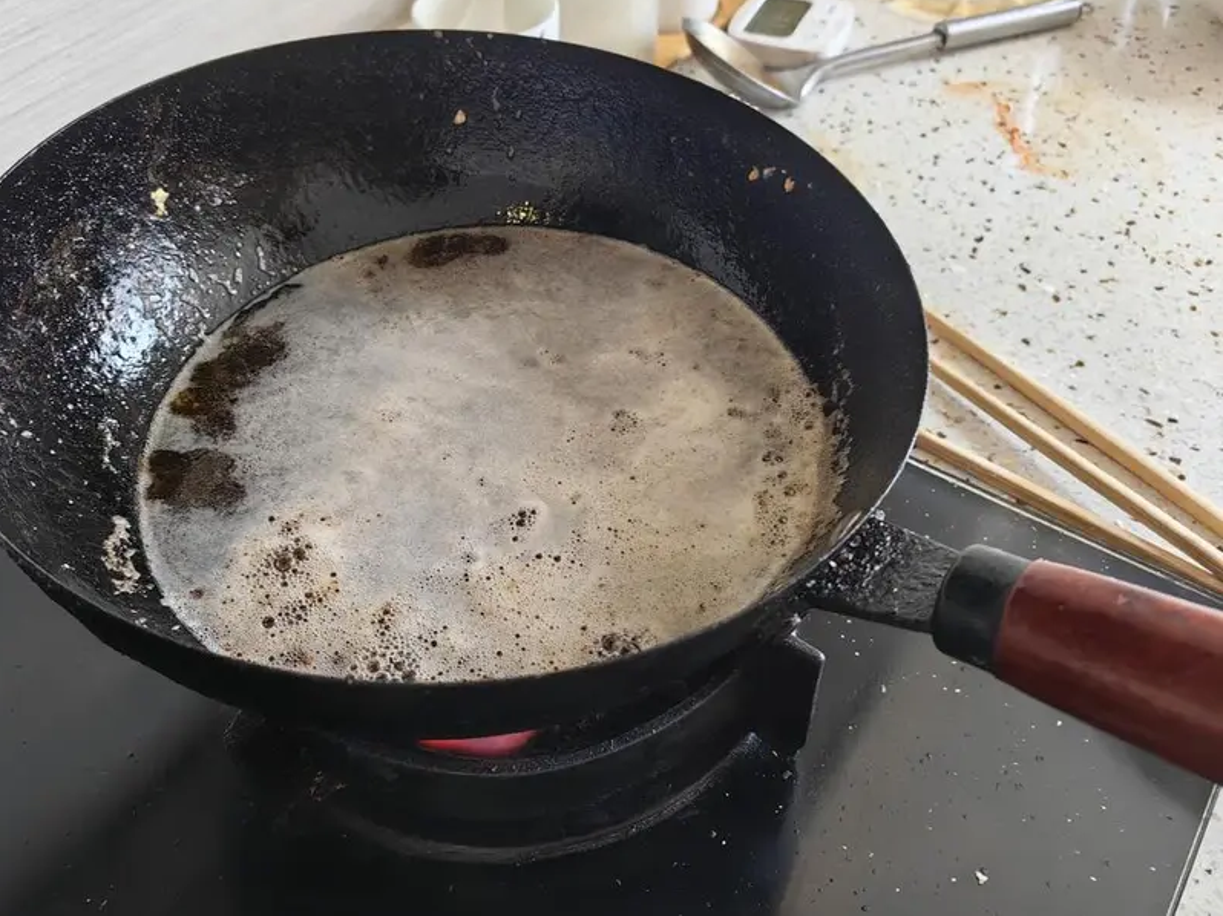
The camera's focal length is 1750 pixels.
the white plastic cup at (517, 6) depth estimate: 80 centimeters
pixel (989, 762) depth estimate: 59 centimeters
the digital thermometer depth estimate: 85 centimeters
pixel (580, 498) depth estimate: 63 centimeters
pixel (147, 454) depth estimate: 65 centimeters
